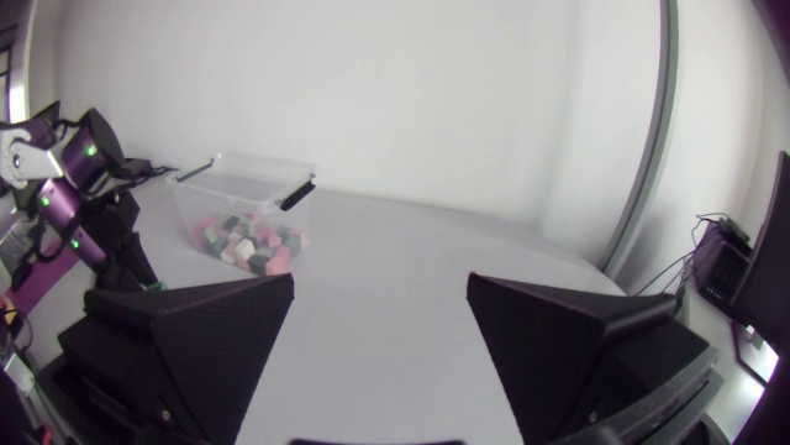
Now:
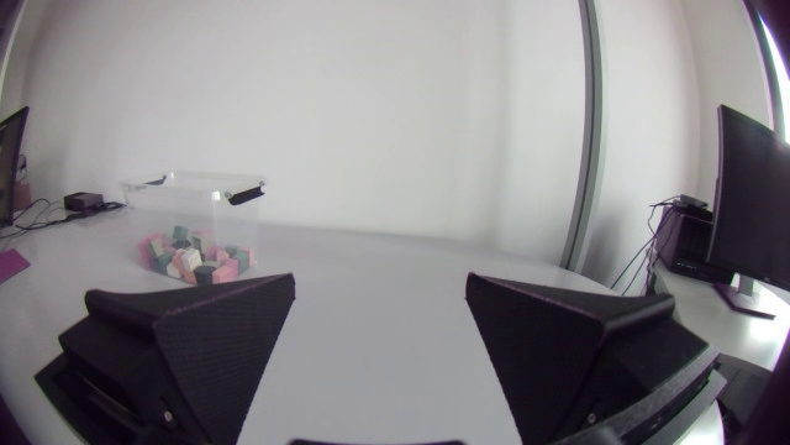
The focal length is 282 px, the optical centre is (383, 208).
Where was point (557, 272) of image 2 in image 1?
[592, 277]
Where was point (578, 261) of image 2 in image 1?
[615, 268]
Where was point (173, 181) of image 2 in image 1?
[221, 163]
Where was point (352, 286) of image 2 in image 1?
[396, 276]
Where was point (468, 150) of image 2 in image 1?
[527, 131]
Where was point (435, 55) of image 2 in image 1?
[499, 26]
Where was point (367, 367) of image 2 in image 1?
[398, 370]
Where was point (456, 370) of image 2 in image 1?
[472, 381]
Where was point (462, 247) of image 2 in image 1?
[508, 232]
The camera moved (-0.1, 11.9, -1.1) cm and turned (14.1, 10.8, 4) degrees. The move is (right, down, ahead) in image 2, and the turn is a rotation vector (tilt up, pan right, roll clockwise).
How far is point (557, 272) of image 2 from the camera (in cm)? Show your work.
Same point in image 1: (592, 277)
Lens distortion: too large to triangulate
Depth ≈ 59.1 cm
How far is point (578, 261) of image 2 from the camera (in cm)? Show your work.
Same point in image 1: (615, 268)
Lens distortion: too large to triangulate
Depth ≈ 59.9 cm
